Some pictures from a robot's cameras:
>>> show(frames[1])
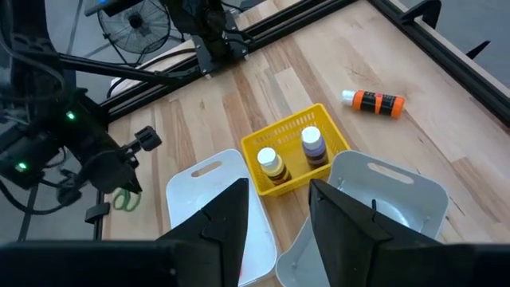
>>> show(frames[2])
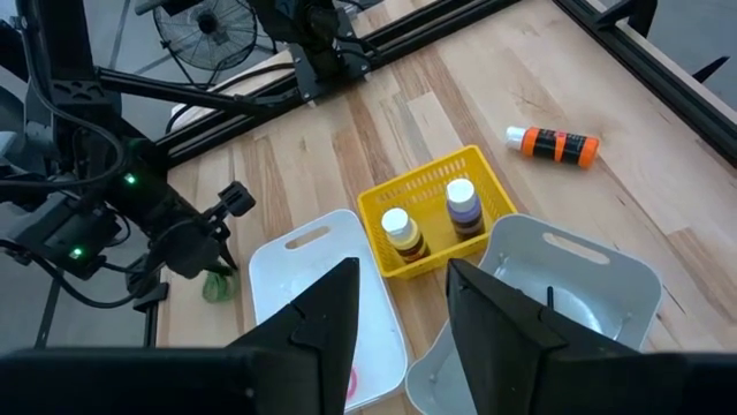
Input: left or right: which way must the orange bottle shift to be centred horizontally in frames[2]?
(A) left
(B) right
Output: A
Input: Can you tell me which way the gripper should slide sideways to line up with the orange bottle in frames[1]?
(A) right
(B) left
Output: A
